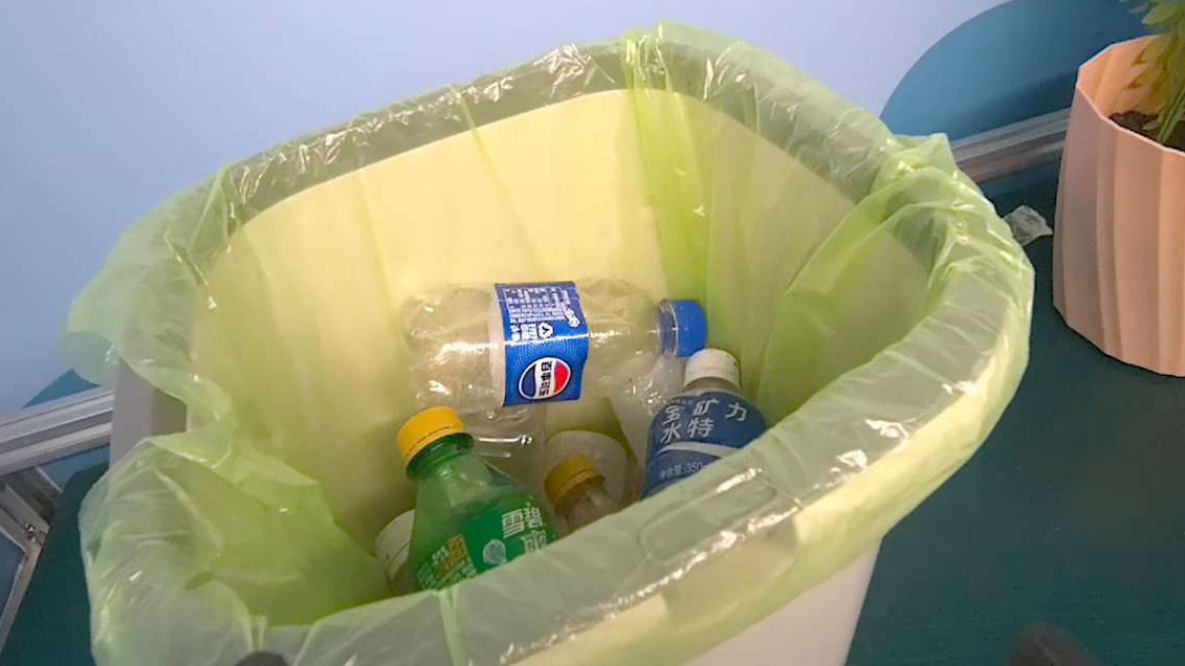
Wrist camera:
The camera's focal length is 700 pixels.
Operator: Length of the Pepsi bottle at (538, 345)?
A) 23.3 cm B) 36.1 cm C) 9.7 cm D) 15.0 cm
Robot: D
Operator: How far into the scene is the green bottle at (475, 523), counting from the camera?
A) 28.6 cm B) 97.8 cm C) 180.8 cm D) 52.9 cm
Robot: A
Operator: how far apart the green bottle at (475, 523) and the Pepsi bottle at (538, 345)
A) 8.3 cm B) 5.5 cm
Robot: A
